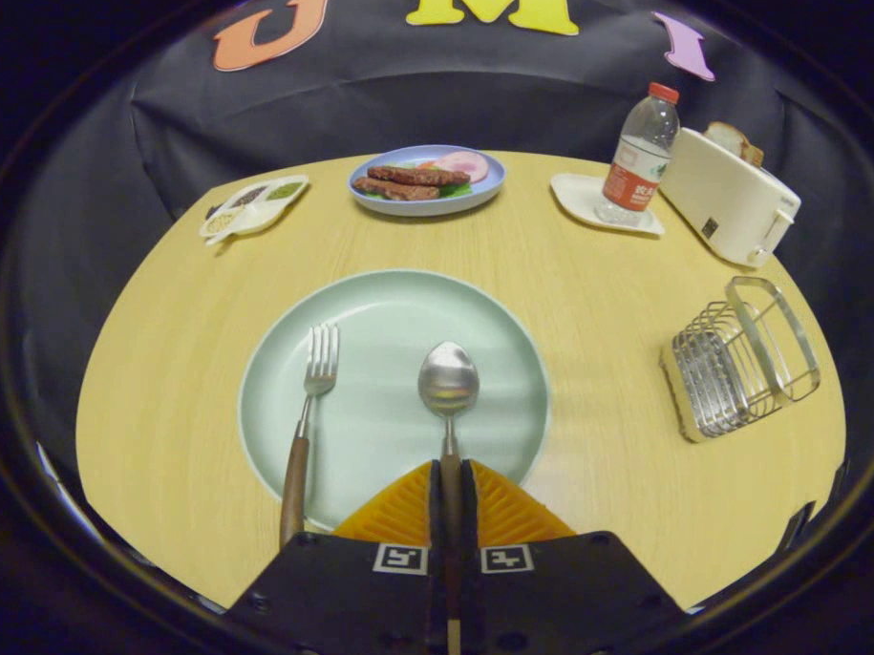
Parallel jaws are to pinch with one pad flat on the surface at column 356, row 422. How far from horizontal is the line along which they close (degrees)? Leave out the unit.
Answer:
88
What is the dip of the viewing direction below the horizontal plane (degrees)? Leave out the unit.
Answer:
58
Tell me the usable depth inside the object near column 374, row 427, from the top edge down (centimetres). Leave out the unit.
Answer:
2.4
